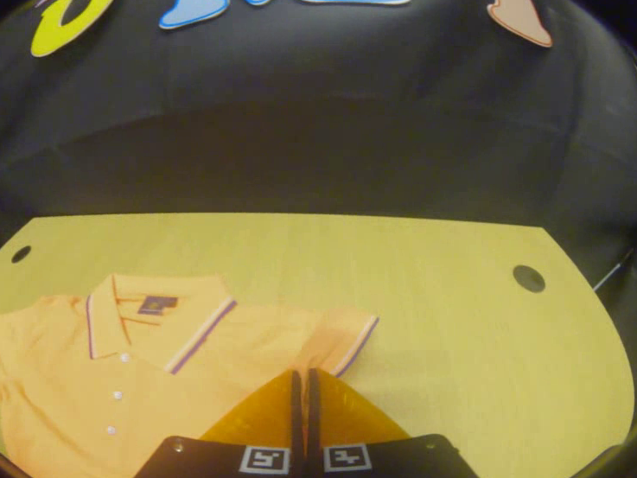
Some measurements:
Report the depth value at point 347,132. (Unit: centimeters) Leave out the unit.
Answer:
35.5
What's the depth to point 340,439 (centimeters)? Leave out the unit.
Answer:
7.2
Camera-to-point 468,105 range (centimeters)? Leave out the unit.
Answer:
31.2
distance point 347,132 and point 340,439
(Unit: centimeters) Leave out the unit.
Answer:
37.5
